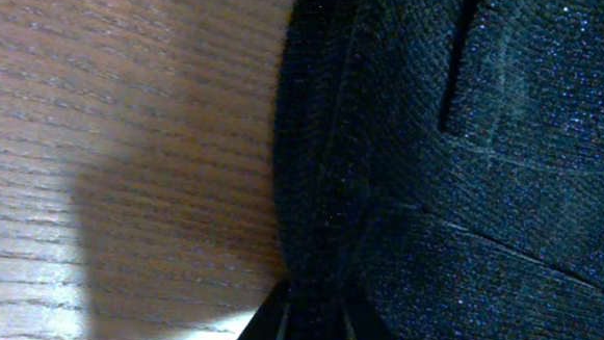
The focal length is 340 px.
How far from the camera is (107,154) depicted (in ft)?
0.274

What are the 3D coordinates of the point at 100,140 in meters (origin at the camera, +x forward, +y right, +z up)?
(0.083, -0.049, 0.007)

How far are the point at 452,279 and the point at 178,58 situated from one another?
0.106 m

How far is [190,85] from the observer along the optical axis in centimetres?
8.7

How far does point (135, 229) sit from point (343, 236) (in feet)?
0.181

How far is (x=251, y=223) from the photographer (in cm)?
9.5

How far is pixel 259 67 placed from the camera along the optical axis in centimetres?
9.1

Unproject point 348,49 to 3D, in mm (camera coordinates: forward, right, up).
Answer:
(90, 12, 32)

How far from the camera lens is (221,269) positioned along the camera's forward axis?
9.5 cm

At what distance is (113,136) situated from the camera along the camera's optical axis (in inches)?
3.29

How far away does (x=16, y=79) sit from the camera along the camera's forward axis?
0.252ft

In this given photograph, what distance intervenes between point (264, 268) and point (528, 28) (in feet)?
0.362

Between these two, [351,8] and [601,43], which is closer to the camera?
[351,8]

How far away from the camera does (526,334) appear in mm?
124

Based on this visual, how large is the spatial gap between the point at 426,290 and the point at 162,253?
81mm

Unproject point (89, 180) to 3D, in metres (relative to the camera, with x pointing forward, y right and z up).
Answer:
(0.083, -0.052, -0.003)

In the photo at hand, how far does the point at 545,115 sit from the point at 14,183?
0.505 feet

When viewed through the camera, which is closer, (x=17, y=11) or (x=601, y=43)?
(x=17, y=11)

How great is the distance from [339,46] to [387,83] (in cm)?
1.7

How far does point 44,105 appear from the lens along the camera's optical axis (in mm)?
79

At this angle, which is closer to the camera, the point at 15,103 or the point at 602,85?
the point at 15,103
